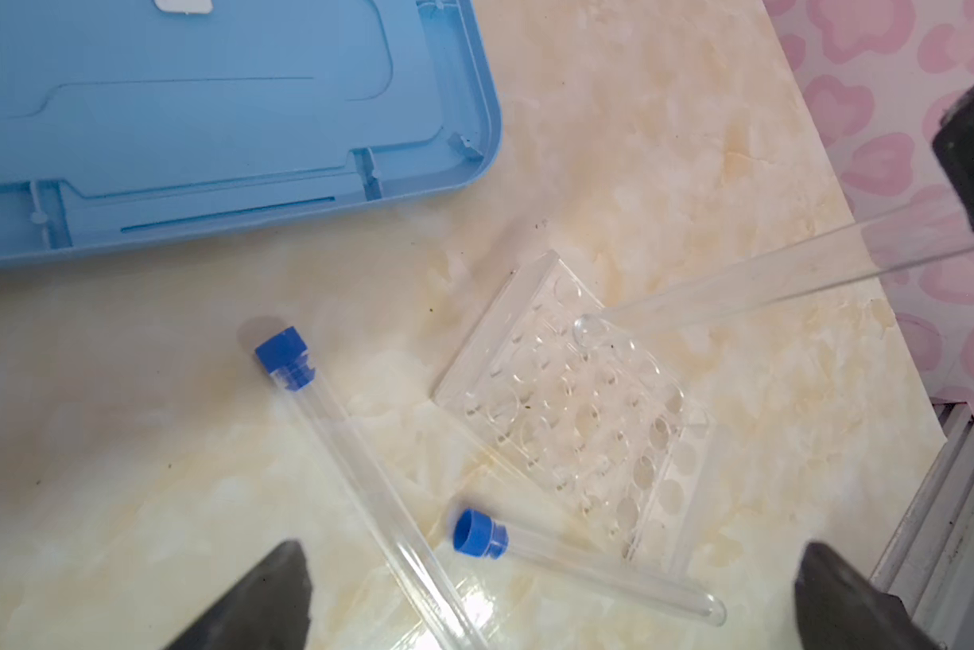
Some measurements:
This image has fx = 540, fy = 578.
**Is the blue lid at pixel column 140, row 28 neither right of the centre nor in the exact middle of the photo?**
yes

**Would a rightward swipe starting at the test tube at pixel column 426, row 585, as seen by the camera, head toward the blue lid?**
no

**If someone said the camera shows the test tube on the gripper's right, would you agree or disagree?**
disagree

